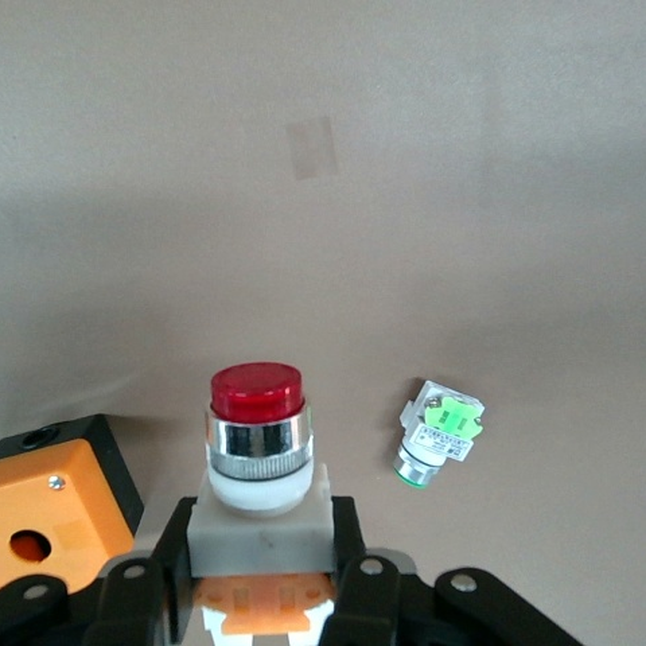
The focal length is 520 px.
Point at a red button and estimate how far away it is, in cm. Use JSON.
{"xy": [252, 393], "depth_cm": 12.5}
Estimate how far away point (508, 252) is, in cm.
30.2
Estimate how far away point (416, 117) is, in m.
0.276
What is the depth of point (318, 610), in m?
0.137
